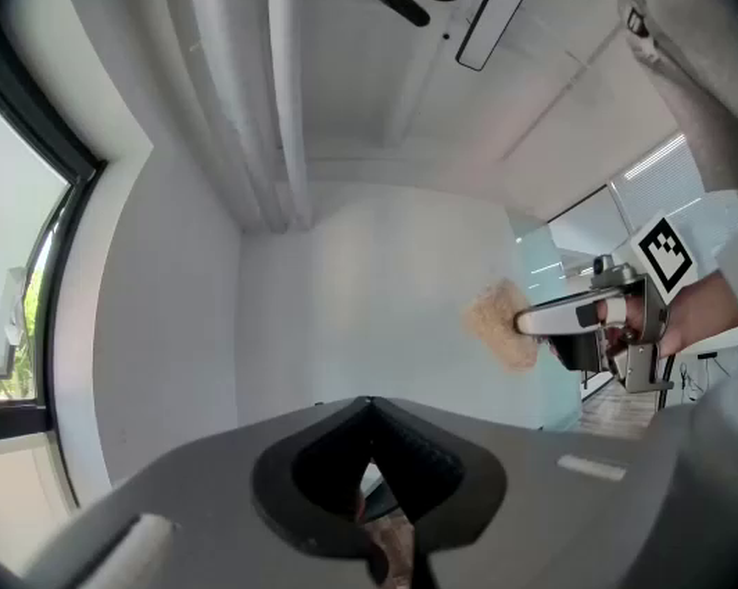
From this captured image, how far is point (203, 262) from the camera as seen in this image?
92.0 cm

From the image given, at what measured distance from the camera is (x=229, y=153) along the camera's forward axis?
2.418ft

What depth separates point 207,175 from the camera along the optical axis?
2.694 ft

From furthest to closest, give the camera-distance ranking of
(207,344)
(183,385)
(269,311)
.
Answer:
1. (269,311)
2. (207,344)
3. (183,385)

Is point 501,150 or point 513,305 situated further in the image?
point 501,150

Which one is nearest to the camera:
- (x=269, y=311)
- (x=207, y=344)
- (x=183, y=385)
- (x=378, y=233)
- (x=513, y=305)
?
(x=513, y=305)

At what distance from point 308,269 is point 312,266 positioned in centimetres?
3.7

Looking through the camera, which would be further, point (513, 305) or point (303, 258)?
point (303, 258)

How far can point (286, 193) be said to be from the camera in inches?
45.47

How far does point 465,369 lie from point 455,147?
227.9 centimetres

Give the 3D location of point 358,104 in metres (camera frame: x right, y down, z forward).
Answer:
(-0.097, -1.727, 1.511)

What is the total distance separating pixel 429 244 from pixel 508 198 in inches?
57.06

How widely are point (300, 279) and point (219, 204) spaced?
2.371 feet

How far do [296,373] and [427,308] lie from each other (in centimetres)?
103.8

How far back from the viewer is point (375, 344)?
4.606 ft

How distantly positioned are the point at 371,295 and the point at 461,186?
164.5cm

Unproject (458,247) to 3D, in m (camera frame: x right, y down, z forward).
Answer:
(0.792, -0.419, 1.745)

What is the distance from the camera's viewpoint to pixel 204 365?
893 mm

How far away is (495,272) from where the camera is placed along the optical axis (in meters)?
1.73

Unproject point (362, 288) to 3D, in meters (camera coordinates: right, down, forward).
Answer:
(-0.045, -0.040, 1.511)

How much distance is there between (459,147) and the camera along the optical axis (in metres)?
1.95

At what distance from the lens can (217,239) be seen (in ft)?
3.44

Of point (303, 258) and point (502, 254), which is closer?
point (303, 258)
